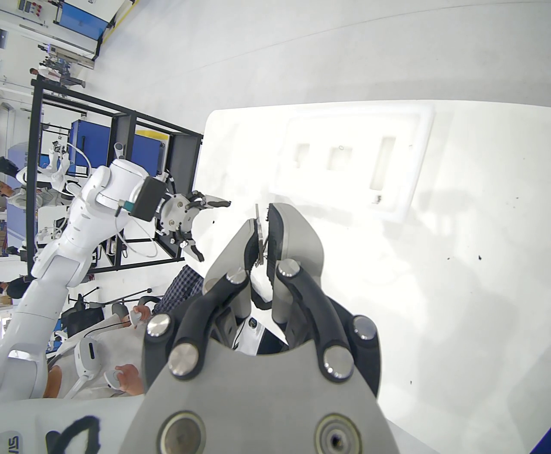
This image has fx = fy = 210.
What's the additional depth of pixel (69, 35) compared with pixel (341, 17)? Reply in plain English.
2655 mm.
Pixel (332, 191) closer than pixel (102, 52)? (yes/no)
yes
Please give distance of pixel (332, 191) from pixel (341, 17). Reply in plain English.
Approximately 1208 mm.
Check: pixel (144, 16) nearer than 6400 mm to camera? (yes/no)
yes
